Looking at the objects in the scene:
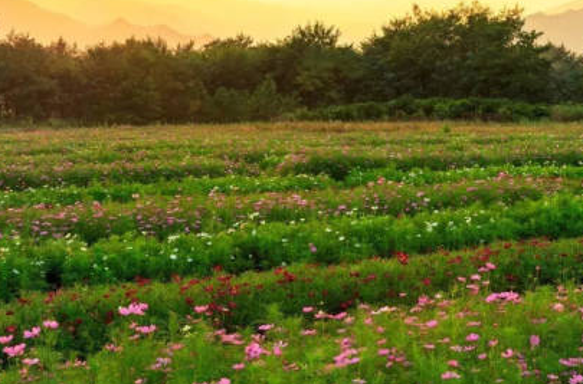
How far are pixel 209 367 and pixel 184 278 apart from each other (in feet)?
13.8

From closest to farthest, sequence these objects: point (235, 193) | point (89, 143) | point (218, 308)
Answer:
point (218, 308), point (235, 193), point (89, 143)

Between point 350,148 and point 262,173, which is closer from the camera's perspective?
point 262,173

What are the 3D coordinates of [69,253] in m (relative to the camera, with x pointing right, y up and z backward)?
(-3.25, -0.91, -10.64)

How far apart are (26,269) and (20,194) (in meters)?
6.48

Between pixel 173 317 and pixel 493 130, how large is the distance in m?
33.3

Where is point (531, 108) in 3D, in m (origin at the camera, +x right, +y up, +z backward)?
(17.03, 5.94, -52.64)

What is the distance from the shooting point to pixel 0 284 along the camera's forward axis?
9.85m

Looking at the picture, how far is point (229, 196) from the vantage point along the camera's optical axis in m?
15.5

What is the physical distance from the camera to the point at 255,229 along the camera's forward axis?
469 inches

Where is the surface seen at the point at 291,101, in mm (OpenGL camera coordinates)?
(-17, 8702, -70066)

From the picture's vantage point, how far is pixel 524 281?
962 centimetres

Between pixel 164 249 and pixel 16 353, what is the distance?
4704 millimetres

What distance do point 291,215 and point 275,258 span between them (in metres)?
2.61

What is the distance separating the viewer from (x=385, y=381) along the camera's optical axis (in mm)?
6048

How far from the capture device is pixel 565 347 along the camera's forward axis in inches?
269

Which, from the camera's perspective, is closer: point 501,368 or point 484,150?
point 501,368

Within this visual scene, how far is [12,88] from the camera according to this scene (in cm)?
6363

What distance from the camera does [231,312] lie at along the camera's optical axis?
8.57 meters

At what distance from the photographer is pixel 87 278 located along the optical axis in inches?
403

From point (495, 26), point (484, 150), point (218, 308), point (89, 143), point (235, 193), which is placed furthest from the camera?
point (495, 26)

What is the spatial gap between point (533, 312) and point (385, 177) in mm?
11921
